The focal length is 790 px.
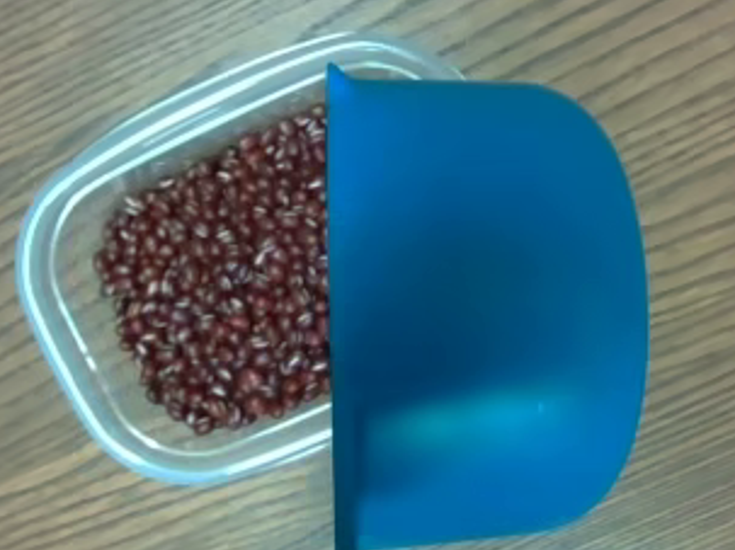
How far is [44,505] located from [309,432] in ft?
0.48

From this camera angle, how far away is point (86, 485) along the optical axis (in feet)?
1.09

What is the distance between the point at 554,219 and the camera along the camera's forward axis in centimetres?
10.9

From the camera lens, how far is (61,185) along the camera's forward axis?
248mm

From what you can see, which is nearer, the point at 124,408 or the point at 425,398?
the point at 425,398

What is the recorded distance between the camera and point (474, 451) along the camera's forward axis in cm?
10.5

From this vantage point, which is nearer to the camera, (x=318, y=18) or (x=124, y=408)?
(x=124, y=408)

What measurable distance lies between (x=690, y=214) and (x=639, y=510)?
12.7 cm

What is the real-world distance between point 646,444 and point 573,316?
24.7 cm

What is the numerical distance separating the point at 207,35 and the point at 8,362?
15.7cm

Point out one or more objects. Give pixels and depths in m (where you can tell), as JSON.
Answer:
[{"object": "scoop", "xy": [493, 333], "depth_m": 0.104}, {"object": "clear tub", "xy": [49, 294]}, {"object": "beans", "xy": [214, 260], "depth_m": 0.276}]

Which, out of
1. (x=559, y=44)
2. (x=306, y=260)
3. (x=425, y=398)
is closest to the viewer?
(x=425, y=398)

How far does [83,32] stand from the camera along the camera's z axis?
0.32 m

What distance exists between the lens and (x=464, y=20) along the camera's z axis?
1.023 ft

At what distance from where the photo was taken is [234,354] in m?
0.27

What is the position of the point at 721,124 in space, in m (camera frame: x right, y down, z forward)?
(0.141, -0.059, 0.314)

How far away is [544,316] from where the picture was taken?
0.11 m

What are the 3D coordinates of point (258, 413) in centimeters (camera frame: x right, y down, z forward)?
(-3.8, 4.8, 27.1)
